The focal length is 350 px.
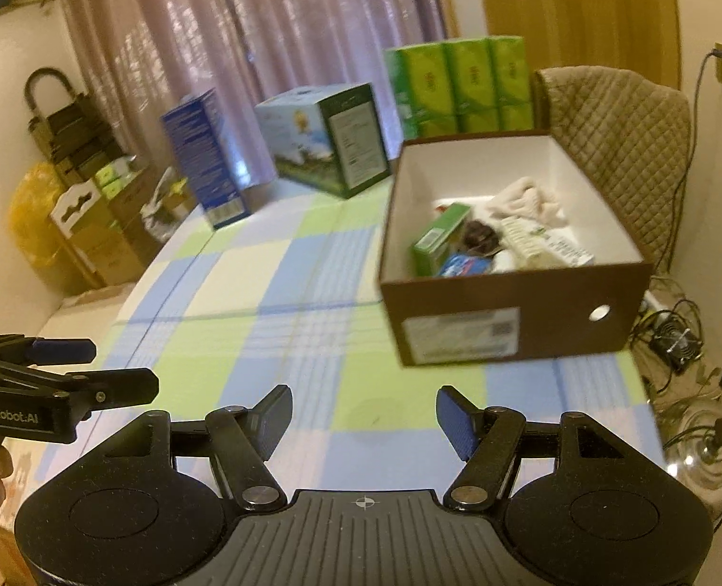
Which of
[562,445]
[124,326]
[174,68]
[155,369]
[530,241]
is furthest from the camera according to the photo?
[174,68]

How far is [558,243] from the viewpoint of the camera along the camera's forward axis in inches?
15.90

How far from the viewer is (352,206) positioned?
0.650 metres

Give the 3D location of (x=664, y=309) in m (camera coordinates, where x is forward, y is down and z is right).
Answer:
(0.604, 0.028, 0.703)

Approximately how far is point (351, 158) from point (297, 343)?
1.246 feet

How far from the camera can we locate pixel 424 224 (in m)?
0.547

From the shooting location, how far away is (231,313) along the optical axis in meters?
0.507

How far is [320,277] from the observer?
1.699ft

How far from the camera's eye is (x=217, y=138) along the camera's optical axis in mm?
610

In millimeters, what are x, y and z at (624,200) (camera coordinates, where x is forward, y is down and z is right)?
(660, -228, 624)

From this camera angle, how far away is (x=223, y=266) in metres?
0.610

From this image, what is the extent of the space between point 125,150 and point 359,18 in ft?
4.963

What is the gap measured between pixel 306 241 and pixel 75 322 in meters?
1.335

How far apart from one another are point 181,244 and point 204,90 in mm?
1185

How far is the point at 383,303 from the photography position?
0.306 m

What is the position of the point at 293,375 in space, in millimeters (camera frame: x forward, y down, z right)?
(394, 93, -77)

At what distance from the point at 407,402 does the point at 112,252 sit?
1369mm

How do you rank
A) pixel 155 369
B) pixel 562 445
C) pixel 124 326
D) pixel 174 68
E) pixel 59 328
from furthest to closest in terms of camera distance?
pixel 174 68 > pixel 59 328 > pixel 124 326 > pixel 155 369 > pixel 562 445

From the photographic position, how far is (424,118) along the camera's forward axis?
547 mm

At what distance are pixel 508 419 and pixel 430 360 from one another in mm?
268

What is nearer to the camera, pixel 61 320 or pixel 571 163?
pixel 571 163

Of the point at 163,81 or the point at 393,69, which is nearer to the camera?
the point at 393,69
